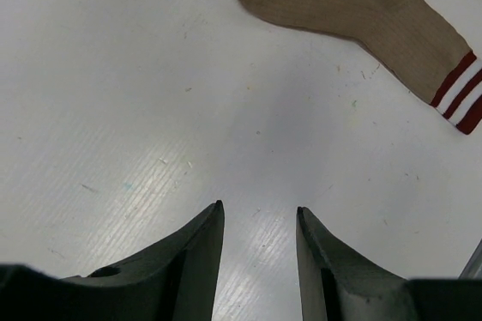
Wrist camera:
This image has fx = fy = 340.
Operator: The cuff @ (472, 88) would fall on which page of a book spread, left or right, if the image is printed mirrored? Answer in JSON.
Robot: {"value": "left"}
Operator: If the image is turned a quarter turn counterclockwise, does the tan-brown ribbed fabric sock @ (372, 5) end up lower or higher than the cuff @ (472, 88)? Answer in JSON.
Robot: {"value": "lower"}
Operator: In top-left-origin pixel coordinates, is the y of the cuff @ (472, 88) minus the y of the tan-brown ribbed fabric sock @ (372, 5) positive or negative? Answer in JSON.
Robot: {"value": "positive"}
